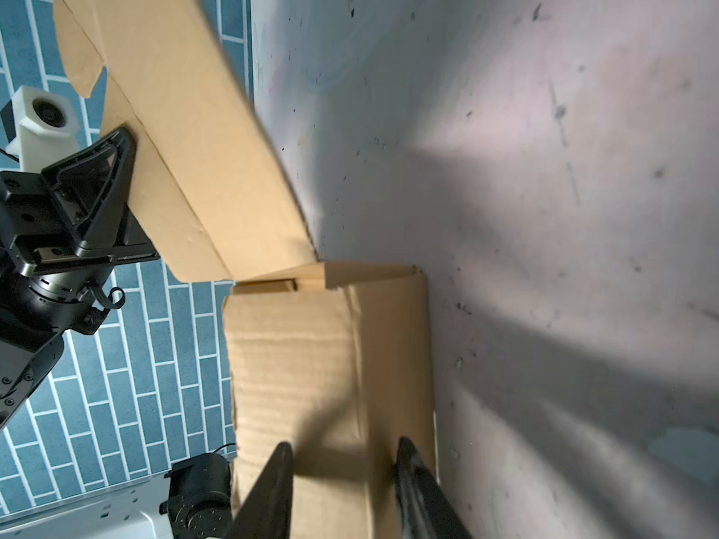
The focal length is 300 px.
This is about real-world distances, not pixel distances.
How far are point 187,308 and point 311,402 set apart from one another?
0.610m

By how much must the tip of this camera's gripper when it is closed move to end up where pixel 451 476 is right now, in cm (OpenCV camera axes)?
(4.5, 2.5, 3.2)

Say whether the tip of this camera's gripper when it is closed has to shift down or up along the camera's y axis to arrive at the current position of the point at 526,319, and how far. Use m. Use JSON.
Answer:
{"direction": "up", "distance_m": 0.040}

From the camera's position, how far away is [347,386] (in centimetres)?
8.4

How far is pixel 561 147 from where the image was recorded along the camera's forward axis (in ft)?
0.269

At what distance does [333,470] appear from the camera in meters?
0.085

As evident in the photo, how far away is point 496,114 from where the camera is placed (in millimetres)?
98

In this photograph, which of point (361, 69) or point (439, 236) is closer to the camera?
point (439, 236)

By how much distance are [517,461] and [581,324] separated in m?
0.047

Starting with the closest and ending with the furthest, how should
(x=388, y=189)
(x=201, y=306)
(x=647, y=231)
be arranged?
(x=647, y=231), (x=388, y=189), (x=201, y=306)

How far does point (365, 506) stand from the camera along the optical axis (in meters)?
0.081

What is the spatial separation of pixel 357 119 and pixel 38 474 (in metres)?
0.867

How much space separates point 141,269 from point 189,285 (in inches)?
3.42

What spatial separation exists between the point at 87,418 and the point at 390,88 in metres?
0.785

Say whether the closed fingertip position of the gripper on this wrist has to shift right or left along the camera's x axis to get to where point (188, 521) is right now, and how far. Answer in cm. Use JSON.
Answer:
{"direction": "left", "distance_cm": 18.8}

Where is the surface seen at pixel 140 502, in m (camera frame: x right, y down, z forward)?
(-0.255, 0.253, 0.324)

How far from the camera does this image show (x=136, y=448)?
617 millimetres

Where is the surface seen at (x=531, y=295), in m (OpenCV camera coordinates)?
(0.048, 0.007, 0.090)

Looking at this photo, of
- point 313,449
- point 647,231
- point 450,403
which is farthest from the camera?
point 450,403

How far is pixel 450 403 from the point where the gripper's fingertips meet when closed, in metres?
0.053

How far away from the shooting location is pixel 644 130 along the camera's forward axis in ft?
0.223

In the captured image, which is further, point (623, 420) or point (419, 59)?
point (419, 59)

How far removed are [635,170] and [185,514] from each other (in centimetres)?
45.8

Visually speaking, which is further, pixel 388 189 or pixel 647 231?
pixel 388 189

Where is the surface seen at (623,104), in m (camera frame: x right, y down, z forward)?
(0.056, -0.033, 0.071)

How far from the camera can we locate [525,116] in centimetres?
9.0

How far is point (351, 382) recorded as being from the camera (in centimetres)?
8.3
